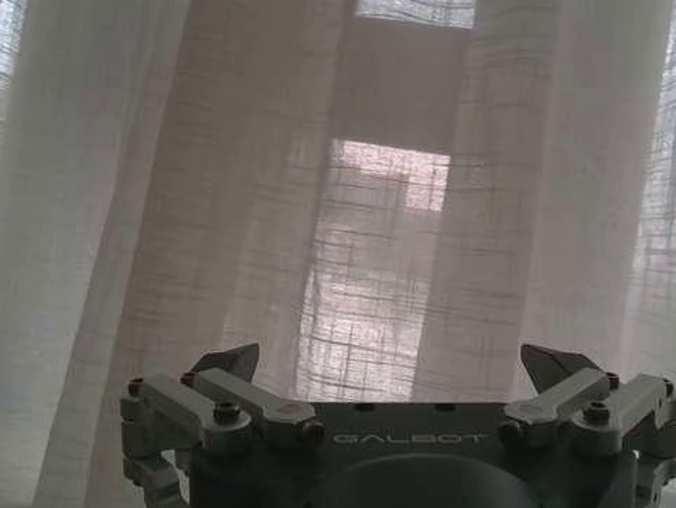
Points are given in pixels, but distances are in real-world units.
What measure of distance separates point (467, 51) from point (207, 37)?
0.186m

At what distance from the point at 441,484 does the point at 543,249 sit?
11.66 inches

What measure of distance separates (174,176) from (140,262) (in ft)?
0.213

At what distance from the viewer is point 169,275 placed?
15.50 inches

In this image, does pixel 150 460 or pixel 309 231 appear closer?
pixel 150 460

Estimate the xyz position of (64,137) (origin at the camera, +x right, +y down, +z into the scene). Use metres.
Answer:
(-0.234, -0.100, 0.478)

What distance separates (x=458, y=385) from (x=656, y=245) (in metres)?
0.169

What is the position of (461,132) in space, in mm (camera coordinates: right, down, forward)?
(85, -84, 374)

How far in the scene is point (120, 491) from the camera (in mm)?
390

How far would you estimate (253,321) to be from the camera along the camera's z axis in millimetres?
397

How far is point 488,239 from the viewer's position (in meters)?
0.365

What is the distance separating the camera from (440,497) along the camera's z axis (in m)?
0.097

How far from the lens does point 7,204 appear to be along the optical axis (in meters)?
0.465

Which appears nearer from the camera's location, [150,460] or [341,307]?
[150,460]

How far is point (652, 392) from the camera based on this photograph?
136 millimetres

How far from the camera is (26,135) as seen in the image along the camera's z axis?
18.39 inches

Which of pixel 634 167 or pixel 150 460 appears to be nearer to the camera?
pixel 150 460

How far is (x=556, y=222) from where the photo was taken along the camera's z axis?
0.368 m

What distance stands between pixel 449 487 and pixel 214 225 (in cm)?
32.4

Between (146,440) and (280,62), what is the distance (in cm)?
31.2

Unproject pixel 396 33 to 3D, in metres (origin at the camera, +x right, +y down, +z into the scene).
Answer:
(0.042, -0.158, 0.388)
